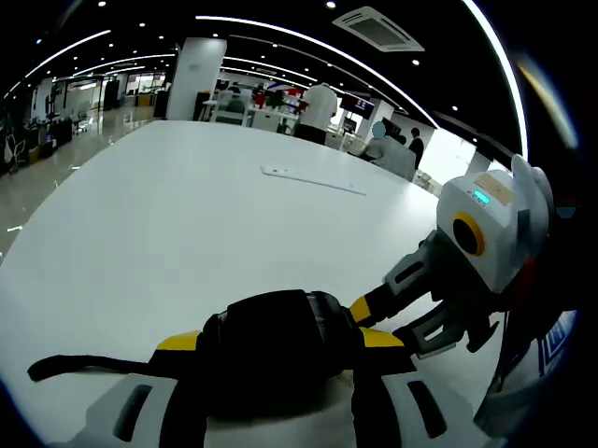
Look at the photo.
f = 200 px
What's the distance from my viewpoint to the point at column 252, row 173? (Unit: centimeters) about 38.9cm
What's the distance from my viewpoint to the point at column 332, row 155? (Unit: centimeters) about 81.2cm
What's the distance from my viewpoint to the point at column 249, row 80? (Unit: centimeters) about 503.0cm
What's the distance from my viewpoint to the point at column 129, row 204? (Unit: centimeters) about 20.6cm
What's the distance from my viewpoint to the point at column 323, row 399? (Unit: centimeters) about 11.4cm
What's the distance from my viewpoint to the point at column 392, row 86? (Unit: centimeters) about 375.2cm
